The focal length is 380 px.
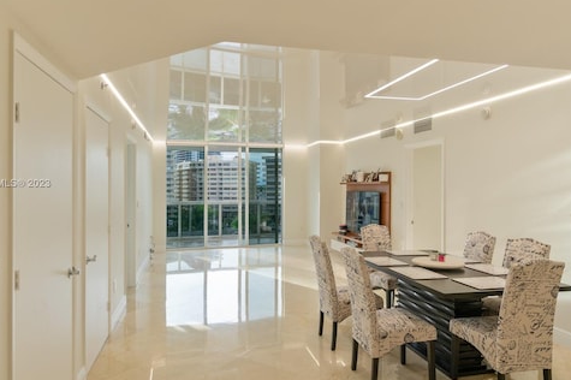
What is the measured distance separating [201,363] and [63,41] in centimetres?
265

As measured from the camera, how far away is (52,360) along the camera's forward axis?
2.24 m

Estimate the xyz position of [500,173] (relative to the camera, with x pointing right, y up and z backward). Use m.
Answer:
(2.52, 0.19, -4.45)

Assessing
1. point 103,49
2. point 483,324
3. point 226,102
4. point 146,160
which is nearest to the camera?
point 103,49

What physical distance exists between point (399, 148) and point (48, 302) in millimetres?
5742

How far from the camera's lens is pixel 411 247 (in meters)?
6.46

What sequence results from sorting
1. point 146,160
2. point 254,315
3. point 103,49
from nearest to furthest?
point 103,49, point 254,315, point 146,160

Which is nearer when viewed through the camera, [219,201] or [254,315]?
[254,315]

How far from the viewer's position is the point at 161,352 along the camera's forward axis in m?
3.46

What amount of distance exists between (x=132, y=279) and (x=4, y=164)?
437 cm

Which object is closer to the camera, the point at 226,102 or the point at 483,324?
the point at 483,324

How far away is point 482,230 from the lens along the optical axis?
185 inches

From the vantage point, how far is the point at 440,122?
5.48 metres

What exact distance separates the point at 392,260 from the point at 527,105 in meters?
2.24

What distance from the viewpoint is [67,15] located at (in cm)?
171

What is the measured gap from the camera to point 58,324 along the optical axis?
235 cm

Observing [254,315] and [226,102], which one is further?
[226,102]

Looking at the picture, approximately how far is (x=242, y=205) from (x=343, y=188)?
2.62 meters

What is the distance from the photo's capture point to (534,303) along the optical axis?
2.51 m

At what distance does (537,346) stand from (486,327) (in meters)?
0.32

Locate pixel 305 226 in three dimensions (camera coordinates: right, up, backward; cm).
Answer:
(54, -98, -1013)

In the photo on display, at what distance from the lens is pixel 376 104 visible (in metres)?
7.32

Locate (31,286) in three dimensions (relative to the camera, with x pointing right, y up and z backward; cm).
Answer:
(-132, -50, -196)
